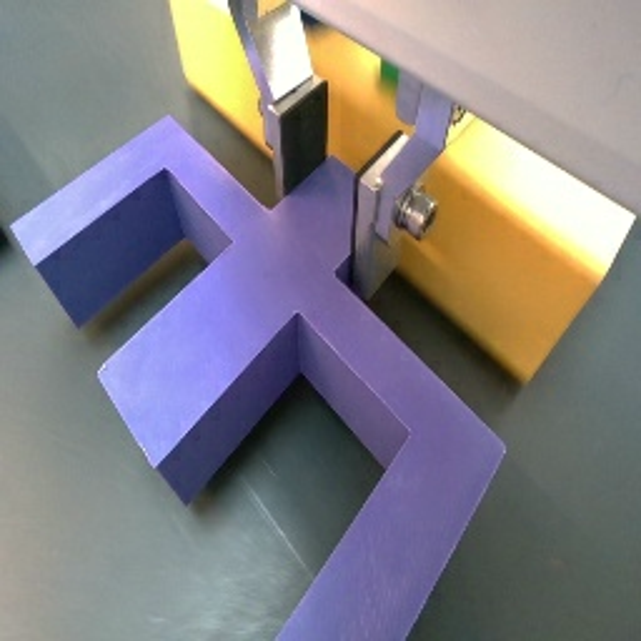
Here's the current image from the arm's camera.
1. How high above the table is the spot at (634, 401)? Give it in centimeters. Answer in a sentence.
Its height is 0 centimetres.
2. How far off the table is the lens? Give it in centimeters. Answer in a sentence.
The camera is at 14 centimetres.
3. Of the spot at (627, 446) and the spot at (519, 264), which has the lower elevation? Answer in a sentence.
The spot at (627, 446) is lower.
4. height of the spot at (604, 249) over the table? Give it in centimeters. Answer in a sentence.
It's 6 centimetres up.
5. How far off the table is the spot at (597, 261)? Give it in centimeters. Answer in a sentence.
Its height is 6 centimetres.
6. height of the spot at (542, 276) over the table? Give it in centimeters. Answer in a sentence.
It's 4 centimetres up.
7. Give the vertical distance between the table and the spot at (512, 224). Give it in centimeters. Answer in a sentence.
Its height is 5 centimetres.
